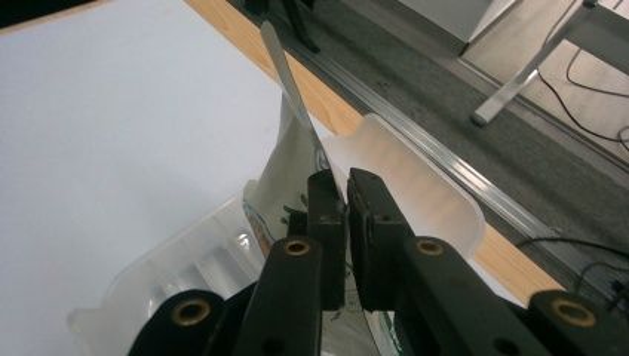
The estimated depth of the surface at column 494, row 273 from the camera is 31.9 cm.
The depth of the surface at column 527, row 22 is 180.2 cm.
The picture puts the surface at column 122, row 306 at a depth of 24.7 cm.
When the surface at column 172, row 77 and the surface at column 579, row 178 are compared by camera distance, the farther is the surface at column 579, row 178.
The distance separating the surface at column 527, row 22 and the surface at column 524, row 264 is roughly 201.6 cm.
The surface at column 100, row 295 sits 24.9 cm from the camera.
